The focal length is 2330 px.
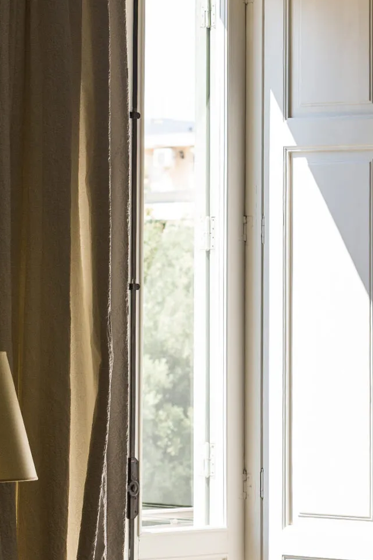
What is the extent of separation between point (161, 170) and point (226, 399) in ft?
2.63

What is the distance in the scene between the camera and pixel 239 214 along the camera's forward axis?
7.94 metres

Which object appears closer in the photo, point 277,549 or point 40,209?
point 40,209

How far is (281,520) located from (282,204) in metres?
1.06

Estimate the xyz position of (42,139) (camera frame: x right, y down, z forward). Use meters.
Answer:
(-0.40, -0.39, 6.47)

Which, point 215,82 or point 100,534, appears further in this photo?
point 215,82

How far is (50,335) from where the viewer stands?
642cm

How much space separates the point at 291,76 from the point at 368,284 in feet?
2.46

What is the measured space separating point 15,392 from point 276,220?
217cm

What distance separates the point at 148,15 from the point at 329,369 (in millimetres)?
1317

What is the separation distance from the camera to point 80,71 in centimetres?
659

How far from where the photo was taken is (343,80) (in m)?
7.74

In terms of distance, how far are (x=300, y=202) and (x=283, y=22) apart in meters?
0.61

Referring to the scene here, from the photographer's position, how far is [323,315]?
7729 mm

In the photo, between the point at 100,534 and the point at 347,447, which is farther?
the point at 347,447

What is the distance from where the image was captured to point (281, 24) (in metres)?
7.81

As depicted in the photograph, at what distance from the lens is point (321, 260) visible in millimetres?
7724

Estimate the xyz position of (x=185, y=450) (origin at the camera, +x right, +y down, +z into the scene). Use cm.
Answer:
(0, 58, 782)

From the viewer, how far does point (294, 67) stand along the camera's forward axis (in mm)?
7796

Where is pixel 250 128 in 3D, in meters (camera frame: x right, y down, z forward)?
(0.22, -0.52, 7.95)

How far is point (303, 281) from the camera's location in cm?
776
